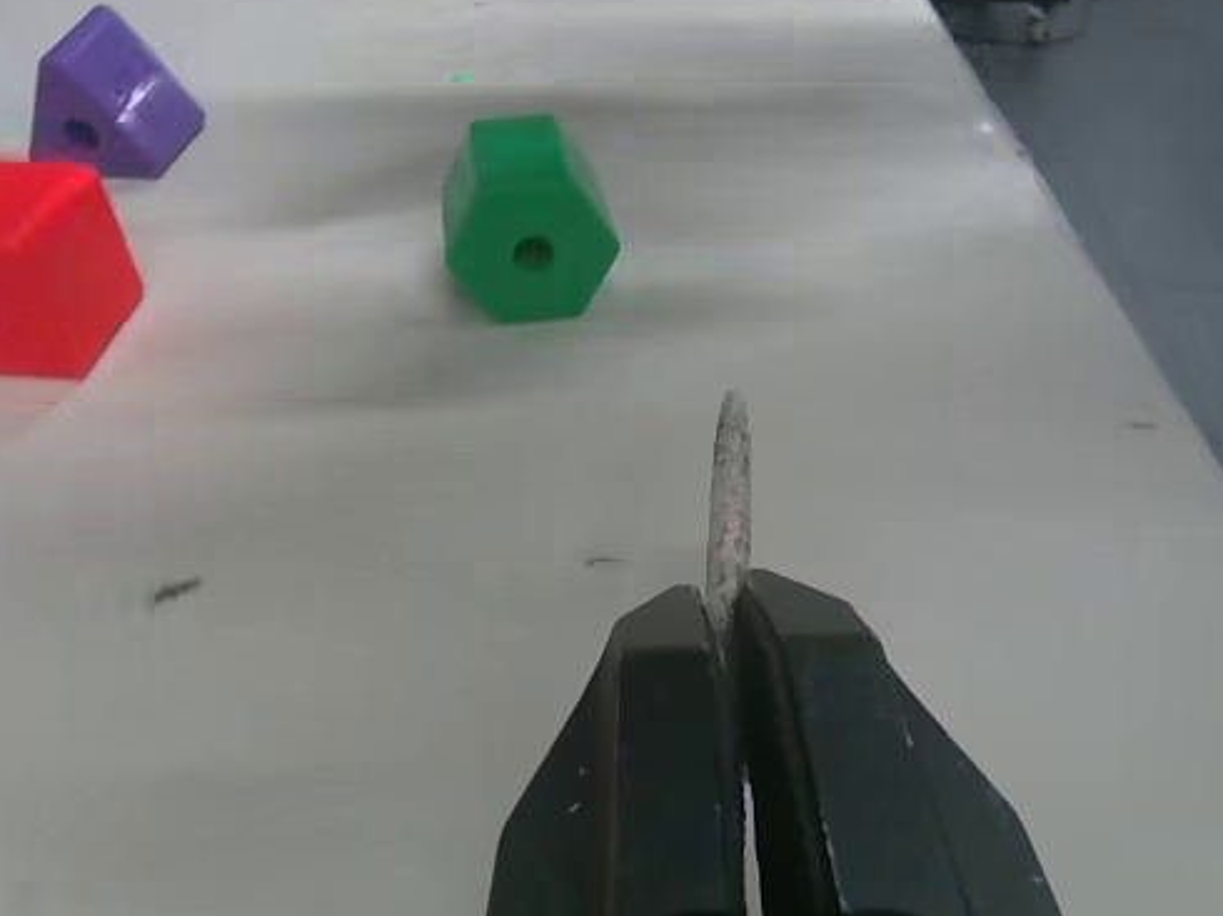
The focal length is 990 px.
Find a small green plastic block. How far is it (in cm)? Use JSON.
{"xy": [530, 240], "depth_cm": 18.3}
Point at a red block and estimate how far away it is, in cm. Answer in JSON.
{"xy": [3, 260], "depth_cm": 16.1}
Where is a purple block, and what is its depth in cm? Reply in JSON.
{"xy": [116, 111], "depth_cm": 21.8}
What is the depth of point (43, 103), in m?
0.216
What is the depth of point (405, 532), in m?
0.153
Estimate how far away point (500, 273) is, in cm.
18.3
